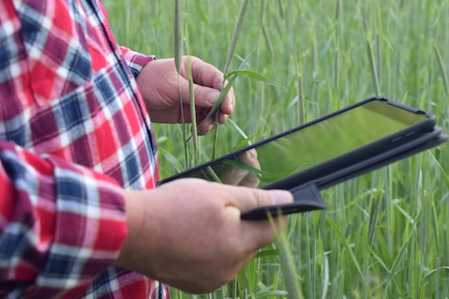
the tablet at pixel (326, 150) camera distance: 102.0 cm
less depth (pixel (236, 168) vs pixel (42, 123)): pixel (42, 123)
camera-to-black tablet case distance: 93.8 cm
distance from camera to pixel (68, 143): 97.0 cm
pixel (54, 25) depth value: 96.4 cm
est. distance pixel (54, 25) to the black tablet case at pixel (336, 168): 26.9 cm
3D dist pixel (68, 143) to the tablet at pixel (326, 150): 23.0 cm
